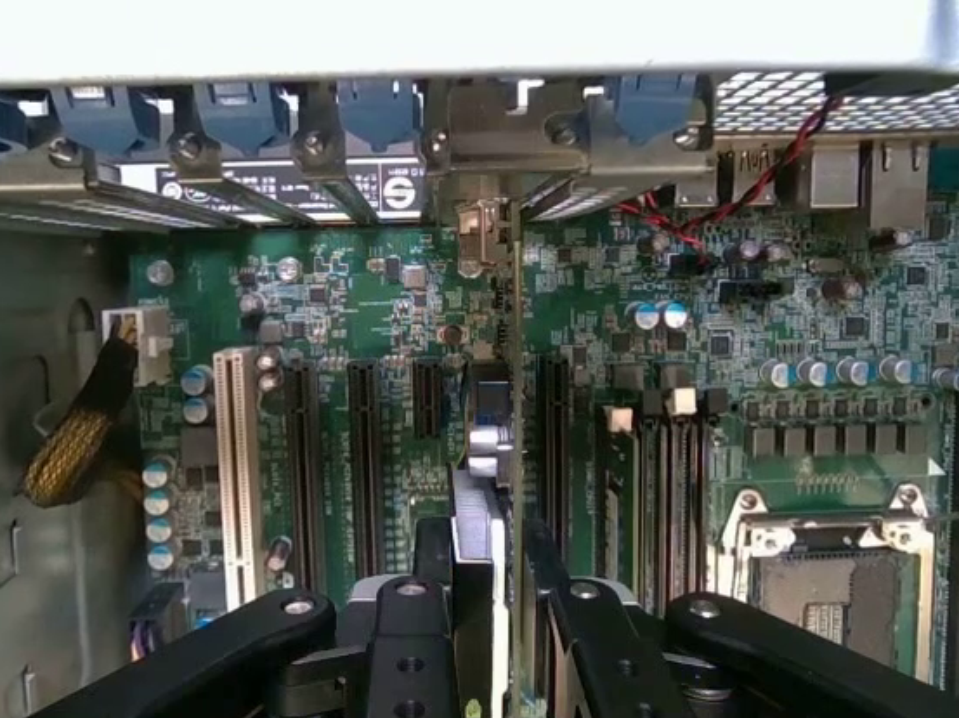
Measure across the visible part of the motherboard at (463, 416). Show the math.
True size ≈ 27.4 cm
Opposite edges: (141, 416), (956, 416)
Size in pixels = 956 − 141 = 815 px
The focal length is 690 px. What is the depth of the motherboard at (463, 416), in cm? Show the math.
Distance = focal length × true size ÷ size in pixels = 690 × 27.4 ÷ 815 = 23.2 cm
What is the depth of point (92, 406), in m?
0.160
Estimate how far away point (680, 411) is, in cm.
20.8
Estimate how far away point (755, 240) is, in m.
0.221
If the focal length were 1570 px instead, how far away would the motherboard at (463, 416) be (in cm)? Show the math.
Distance = focal length × true size ÷ size in pixels = 1570 × 27.4 ÷ 815 = 52.8 cm
